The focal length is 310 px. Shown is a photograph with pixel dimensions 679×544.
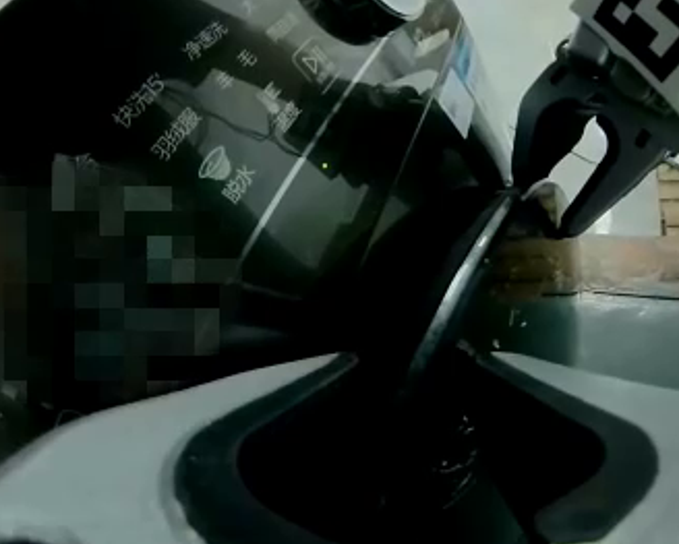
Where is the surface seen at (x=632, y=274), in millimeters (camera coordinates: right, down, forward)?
(694, 42, 558)

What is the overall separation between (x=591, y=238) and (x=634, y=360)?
1.117 feet

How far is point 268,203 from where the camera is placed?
3.79 inches

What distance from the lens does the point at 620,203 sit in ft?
2.704

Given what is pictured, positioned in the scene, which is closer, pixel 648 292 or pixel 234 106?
pixel 234 106

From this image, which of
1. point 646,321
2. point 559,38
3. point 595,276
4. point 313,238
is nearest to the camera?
point 313,238

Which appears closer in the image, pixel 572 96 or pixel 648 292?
pixel 572 96

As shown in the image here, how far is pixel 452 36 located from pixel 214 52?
165 millimetres

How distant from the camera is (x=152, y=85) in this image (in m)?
0.070

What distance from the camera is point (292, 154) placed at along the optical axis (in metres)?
0.099

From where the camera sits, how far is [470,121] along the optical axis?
0.574ft

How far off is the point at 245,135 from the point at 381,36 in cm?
8.6

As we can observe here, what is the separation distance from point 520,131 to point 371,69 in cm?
14.0

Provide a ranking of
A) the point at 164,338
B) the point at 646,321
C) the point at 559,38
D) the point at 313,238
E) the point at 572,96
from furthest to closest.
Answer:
the point at 559,38 → the point at 646,321 → the point at 572,96 → the point at 313,238 → the point at 164,338

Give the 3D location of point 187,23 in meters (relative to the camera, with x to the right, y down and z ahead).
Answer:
(-0.048, -0.066, 0.071)

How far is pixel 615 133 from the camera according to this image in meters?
0.128

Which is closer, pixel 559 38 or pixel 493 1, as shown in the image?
pixel 559 38

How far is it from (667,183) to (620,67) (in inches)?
42.53

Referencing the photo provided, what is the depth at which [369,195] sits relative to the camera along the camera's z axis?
0.128 metres

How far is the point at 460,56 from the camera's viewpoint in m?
0.166

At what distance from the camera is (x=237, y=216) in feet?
0.298

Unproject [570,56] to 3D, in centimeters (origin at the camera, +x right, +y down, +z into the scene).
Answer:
(13.1, -12.3, 12.1)

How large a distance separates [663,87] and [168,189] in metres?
0.205
